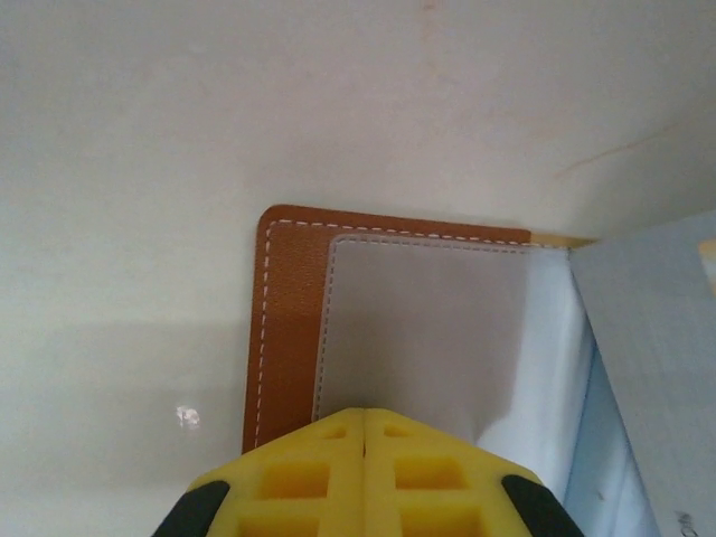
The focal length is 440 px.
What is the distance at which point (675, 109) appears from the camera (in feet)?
0.315

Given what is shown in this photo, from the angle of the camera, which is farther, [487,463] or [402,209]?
[402,209]

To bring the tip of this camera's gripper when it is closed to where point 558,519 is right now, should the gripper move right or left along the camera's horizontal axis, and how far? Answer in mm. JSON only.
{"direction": "right", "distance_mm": 23}

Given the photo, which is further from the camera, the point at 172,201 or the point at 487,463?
the point at 172,201

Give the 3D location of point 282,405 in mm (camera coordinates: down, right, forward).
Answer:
(30, -17, 97)

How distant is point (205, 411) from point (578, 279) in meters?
0.088

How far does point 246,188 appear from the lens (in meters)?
0.090

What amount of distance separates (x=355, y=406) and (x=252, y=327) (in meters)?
0.029

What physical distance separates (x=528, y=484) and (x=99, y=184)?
9.3cm

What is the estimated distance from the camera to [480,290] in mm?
97

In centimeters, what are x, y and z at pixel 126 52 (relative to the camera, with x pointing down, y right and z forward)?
(-4.1, -4.4, 8.3)

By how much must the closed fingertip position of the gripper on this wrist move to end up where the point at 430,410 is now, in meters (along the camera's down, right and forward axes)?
(-0.002, 0.015, 0.008)

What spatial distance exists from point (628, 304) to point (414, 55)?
2.65 inches

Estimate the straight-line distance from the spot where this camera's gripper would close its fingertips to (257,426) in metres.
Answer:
0.024

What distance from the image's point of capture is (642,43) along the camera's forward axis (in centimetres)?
9.3

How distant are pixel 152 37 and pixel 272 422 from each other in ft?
0.270

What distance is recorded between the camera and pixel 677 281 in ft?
0.269

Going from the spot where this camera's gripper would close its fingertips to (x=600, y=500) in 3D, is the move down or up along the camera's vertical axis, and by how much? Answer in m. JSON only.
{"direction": "down", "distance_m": 0.020}

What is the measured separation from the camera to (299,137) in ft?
0.293

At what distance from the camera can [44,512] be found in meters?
0.099

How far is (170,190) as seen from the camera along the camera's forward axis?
0.089 metres

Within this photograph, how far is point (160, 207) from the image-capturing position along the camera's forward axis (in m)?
0.089

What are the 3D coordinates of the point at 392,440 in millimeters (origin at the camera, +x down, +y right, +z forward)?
(30, 6, 75)
